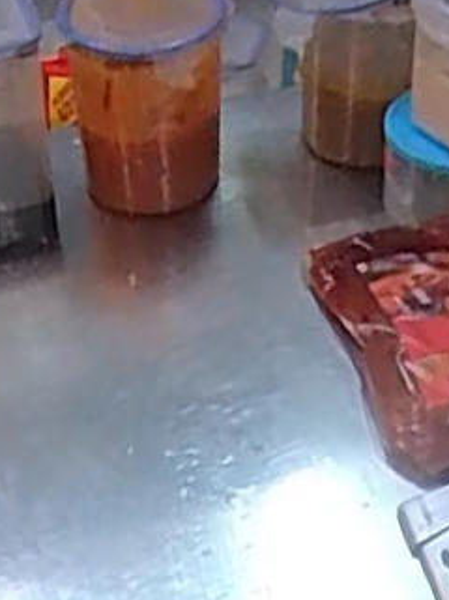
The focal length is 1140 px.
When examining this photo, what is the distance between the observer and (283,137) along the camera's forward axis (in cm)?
107.6

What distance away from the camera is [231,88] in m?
1.15

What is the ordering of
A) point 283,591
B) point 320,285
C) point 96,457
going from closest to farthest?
1. point 283,591
2. point 96,457
3. point 320,285

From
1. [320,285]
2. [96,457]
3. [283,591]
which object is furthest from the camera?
[320,285]

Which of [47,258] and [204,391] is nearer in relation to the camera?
[204,391]

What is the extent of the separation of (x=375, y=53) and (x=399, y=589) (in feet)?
1.47

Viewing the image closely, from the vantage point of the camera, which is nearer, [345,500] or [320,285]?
[345,500]

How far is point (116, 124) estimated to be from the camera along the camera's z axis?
919 millimetres

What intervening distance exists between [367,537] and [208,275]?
28.7 cm

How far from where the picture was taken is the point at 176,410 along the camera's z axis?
81.7cm

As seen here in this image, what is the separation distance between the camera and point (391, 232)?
910mm

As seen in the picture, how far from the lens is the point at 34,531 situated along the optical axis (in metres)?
0.74

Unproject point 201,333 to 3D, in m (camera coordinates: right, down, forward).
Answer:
(-0.018, 0.026, 0.884)

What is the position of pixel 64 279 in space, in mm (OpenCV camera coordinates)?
(-132, -17, 941)

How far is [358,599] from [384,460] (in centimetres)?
10.4

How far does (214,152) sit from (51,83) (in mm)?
319

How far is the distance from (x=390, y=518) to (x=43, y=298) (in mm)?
347

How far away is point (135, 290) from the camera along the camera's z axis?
0.93 metres

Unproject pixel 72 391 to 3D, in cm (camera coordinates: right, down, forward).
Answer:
(-11.4, 6.8, 84.6)

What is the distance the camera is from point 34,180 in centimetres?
93.7

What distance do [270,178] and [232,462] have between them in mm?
308

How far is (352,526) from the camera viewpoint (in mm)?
736

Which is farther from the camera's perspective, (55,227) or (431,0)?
(55,227)
